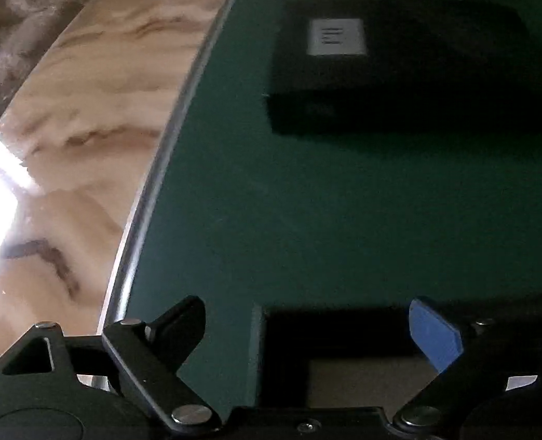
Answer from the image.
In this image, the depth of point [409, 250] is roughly two hundred sixty-one millimetres.
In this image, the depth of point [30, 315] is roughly three hundred two millimetres.
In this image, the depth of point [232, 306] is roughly two hundred sixty-five millimetres.
